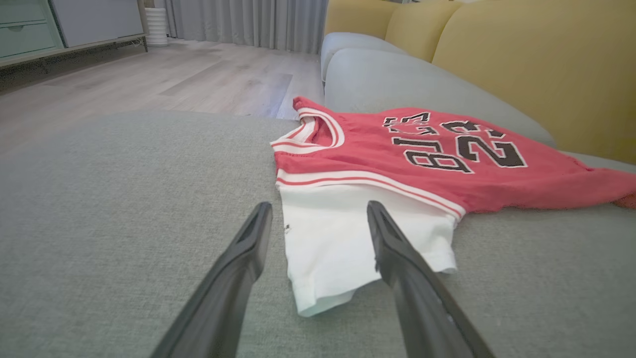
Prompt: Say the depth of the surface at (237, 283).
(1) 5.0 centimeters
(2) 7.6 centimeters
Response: (2)

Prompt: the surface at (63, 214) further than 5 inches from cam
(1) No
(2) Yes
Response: (2)

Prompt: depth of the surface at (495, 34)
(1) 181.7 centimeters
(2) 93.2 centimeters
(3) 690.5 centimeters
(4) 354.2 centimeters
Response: (2)

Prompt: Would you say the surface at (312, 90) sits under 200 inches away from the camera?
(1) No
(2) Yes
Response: (2)

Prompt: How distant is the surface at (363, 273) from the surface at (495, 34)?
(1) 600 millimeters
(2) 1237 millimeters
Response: (2)

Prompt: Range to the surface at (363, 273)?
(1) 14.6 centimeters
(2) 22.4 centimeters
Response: (1)

